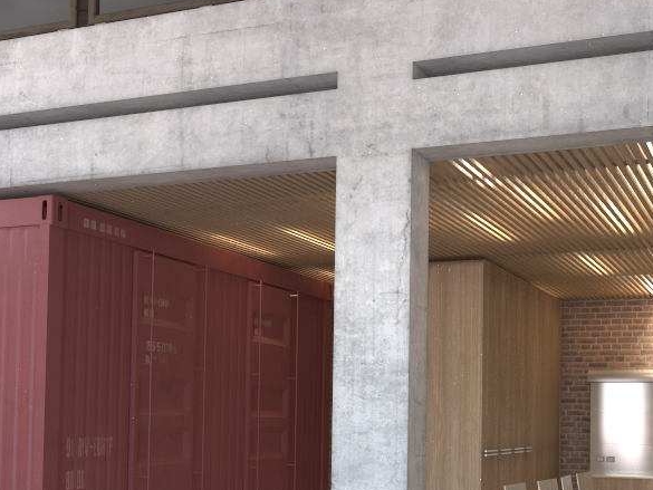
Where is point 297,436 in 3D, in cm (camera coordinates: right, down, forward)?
(-34, 218, 1101)

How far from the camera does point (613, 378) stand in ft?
41.0

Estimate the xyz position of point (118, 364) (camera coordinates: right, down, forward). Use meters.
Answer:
(-1.73, 1.01, 8.29)

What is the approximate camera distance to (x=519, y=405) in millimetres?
11217

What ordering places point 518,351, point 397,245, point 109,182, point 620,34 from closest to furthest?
point 620,34, point 397,245, point 109,182, point 518,351

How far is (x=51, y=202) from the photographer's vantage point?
768 cm

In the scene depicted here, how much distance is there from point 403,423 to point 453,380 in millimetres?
4060

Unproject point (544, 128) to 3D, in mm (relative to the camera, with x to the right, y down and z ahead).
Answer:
(1314, -694, 5966)

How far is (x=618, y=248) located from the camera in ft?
31.3

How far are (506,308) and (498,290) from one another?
0.36 meters

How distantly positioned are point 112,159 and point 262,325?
3525 millimetres

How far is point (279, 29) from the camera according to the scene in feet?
22.7

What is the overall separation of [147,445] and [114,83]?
3075 millimetres

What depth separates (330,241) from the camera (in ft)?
31.6

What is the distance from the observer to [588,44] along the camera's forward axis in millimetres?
6024

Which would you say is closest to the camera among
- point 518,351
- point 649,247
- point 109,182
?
point 109,182

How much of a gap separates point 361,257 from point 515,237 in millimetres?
3230

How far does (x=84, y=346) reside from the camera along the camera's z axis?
791 centimetres

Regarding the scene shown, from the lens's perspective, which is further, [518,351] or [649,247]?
[518,351]

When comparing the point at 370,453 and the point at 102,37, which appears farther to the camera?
the point at 102,37

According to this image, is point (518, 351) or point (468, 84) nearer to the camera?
point (468, 84)

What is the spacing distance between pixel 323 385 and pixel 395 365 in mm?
5631

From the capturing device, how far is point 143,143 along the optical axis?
23.8 ft
